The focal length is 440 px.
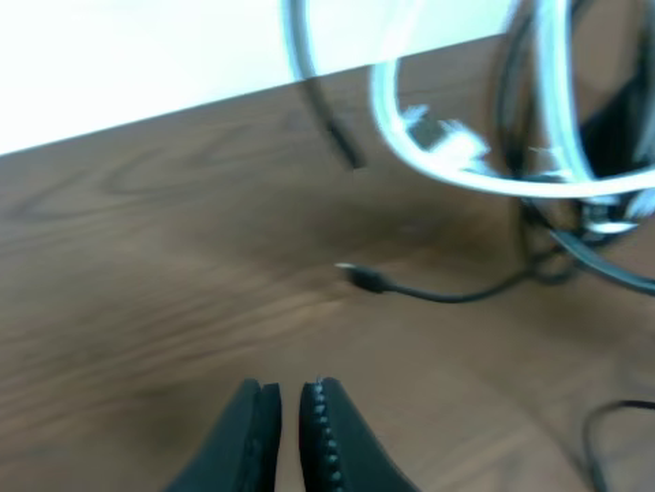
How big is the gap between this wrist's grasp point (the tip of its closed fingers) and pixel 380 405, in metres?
0.292

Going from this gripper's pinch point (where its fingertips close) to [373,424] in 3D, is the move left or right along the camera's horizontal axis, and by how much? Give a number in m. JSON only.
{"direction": "right", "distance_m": 0.044}

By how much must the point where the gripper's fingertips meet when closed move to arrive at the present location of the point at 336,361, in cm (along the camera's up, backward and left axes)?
(-6.5, -28.8, -1.6)

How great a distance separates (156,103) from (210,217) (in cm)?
19.8

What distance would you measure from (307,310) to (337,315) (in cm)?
2.8

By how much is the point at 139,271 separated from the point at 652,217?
61.5 centimetres

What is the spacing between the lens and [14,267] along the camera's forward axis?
38.6 cm

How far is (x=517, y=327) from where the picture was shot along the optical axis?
441 mm

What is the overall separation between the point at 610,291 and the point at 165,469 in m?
0.467

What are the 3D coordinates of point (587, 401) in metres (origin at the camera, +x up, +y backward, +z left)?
(-0.135, -0.402, -0.225)

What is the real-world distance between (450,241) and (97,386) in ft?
1.231

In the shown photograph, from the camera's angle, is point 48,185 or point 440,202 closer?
point 48,185

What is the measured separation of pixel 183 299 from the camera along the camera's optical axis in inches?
15.55

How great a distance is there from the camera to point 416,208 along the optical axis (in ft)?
1.728

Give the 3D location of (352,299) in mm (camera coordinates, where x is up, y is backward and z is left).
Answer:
(-51, -428, -23)

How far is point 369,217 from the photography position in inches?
19.82

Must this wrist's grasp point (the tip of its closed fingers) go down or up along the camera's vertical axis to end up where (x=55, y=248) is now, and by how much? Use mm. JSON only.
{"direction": "up", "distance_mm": 32}

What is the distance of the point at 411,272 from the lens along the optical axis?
0.462 meters

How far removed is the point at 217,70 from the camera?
0.572 metres

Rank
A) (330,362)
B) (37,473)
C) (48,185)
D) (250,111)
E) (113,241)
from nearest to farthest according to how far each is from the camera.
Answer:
(37,473) → (330,362) → (113,241) → (48,185) → (250,111)

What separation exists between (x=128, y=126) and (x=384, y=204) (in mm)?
332

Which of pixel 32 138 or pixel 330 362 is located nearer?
pixel 330 362

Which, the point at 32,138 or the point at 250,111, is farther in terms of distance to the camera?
the point at 250,111

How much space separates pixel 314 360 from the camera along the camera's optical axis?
14.97 inches

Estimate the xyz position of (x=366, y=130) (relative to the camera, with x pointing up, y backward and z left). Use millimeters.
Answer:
(157, -612, -52)

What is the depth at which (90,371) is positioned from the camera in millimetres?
339

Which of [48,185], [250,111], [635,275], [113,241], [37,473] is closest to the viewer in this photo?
[37,473]
